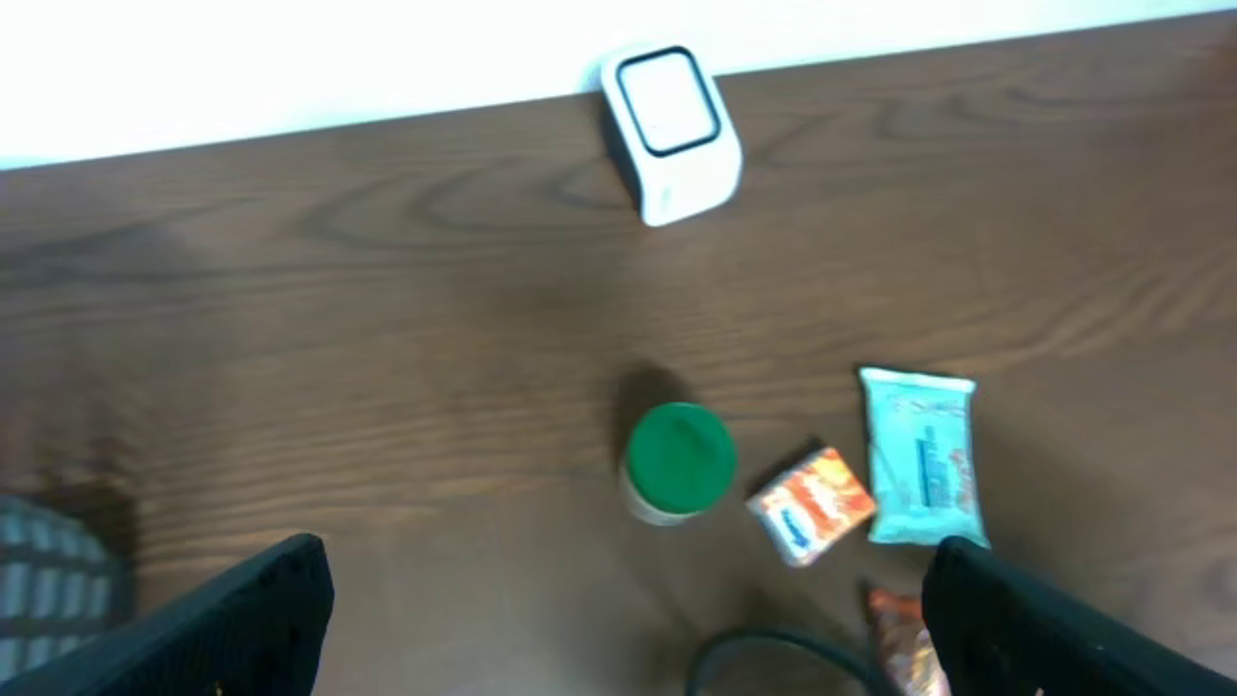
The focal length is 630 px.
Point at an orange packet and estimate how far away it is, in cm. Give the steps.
Pixel: (814, 503)
Edges: (772, 536), (853, 476)
Apparent size = √((853 - 772)² + (536 - 476)²) = 101 px
Physical size ≈ 7.3 cm
Depth = focal length × physical size / apparent size = 630 × 7.3 / 101 = 45.5 cm
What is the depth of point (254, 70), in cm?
49.0
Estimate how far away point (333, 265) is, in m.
0.503
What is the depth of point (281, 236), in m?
0.508
